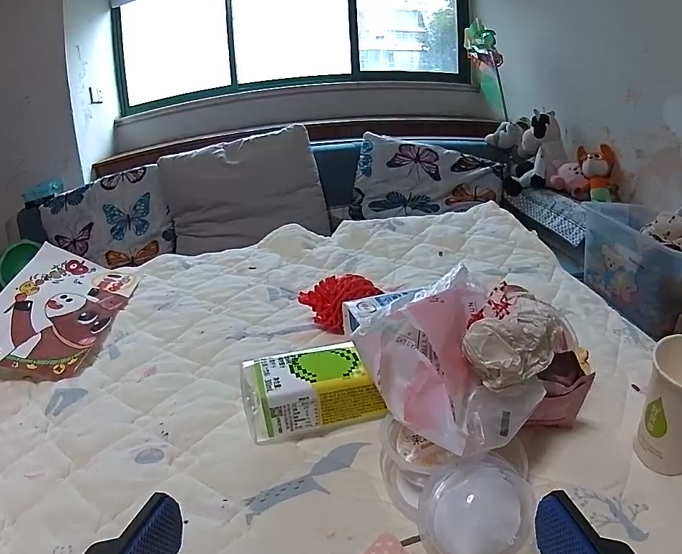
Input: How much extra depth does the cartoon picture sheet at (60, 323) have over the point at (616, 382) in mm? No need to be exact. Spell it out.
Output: One hundred forty-five millimetres.
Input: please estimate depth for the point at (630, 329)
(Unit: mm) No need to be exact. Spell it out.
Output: Four hundred two millimetres.
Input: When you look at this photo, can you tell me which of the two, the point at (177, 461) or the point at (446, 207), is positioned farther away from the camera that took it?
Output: The point at (446, 207).
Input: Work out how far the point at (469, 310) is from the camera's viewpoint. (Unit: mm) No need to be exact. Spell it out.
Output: Two hundred fifty-five millimetres.
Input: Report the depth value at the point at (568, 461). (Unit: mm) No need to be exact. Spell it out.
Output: Two hundred fifty-four millimetres.
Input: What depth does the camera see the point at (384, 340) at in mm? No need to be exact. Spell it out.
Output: Two hundred fifty-eight millimetres.
